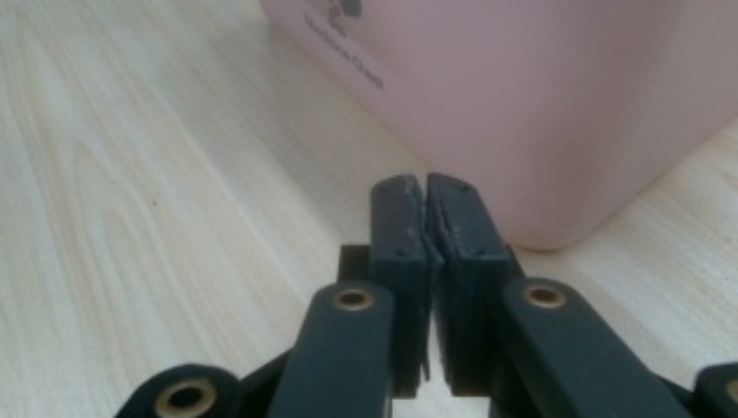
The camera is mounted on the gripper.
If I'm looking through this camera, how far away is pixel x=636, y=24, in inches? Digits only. 3.9
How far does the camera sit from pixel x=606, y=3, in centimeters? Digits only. 9.4
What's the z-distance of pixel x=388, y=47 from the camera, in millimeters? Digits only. 168
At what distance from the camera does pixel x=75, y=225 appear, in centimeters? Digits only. 21.5
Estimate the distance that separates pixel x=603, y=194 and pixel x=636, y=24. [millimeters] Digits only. 68
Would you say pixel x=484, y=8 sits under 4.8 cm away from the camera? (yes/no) no
